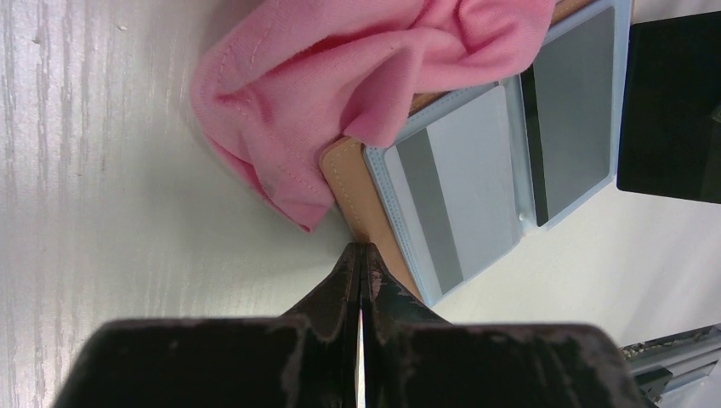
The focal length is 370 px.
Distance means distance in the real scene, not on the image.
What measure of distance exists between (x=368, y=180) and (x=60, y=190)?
88 mm

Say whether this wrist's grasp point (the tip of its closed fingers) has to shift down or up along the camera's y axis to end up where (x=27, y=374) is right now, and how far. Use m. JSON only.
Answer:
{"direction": "down", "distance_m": 0.033}

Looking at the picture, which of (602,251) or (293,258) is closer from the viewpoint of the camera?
(293,258)

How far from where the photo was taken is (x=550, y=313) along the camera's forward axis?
249 millimetres

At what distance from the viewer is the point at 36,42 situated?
0.273 ft

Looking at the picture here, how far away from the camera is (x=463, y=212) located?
0.153 meters

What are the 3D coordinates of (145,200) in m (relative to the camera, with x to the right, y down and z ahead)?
(-0.065, -0.001, 0.107)

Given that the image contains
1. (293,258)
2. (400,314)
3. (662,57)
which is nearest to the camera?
(400,314)

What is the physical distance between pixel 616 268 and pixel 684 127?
135 millimetres

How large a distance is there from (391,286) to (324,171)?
4.4 cm

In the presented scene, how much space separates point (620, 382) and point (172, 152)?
0.111 m

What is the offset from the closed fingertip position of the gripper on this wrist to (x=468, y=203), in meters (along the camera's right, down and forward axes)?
(0.044, -0.019, 0.003)

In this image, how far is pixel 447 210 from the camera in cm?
14.8

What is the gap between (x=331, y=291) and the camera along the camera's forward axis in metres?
0.095

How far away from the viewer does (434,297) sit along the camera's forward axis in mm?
168

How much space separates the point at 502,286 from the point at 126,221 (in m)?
0.185

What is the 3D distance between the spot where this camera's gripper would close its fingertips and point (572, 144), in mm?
108

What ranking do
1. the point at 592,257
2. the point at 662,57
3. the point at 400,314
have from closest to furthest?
the point at 400,314 → the point at 662,57 → the point at 592,257

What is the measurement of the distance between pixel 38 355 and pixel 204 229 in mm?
62

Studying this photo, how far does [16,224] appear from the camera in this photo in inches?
3.76

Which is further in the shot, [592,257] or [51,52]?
[592,257]

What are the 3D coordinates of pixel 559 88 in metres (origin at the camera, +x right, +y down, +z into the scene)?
(0.079, -0.048, 0.149)

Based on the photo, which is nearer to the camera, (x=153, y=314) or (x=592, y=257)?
(x=153, y=314)

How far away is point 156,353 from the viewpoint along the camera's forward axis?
31mm

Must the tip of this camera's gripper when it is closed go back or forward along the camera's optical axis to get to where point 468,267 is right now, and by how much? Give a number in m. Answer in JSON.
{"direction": "forward", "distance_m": 0.021}

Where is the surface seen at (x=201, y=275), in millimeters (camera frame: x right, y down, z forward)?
(-56, 24, 124)

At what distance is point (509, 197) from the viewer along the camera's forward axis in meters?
0.163
